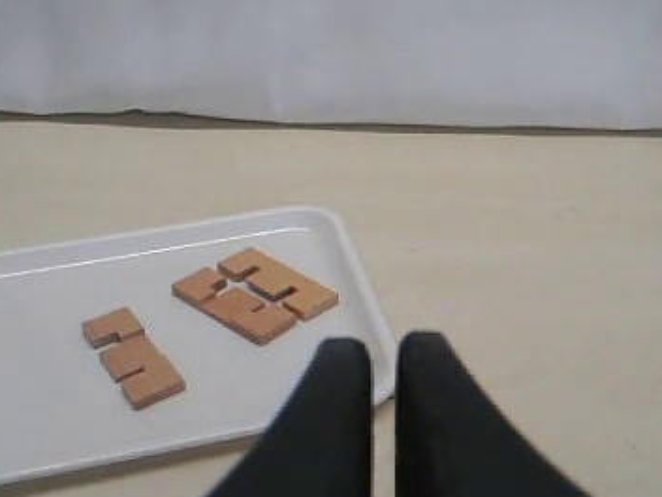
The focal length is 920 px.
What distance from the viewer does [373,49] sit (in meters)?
0.67

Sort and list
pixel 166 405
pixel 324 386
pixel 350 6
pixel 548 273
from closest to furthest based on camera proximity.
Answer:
pixel 324 386 < pixel 166 405 < pixel 548 273 < pixel 350 6

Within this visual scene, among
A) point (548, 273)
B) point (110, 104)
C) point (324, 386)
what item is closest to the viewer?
point (324, 386)

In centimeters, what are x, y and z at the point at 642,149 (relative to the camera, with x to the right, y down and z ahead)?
(22.2, -7.0, 65.6)

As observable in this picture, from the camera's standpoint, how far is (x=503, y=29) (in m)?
0.65

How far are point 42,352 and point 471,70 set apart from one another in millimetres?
360

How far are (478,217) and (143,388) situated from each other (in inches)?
9.52

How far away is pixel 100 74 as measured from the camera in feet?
2.36

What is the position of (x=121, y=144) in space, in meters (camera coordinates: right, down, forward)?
(-0.161, -0.080, 0.712)

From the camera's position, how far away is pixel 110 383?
0.46 m

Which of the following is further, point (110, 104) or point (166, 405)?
point (110, 104)

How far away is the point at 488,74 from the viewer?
667mm

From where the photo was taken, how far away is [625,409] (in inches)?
16.74

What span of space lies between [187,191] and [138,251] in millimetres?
84

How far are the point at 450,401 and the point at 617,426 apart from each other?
34.6cm

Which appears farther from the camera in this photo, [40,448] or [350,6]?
[350,6]

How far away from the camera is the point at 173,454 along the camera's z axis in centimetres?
41.5

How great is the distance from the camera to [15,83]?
28.98 inches

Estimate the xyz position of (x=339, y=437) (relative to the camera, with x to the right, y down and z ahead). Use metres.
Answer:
(0.001, 0.018, 0.089)

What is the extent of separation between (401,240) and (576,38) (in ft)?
0.68

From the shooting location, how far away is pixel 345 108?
69.8cm

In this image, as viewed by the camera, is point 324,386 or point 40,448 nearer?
point 324,386

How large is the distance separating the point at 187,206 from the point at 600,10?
314 mm
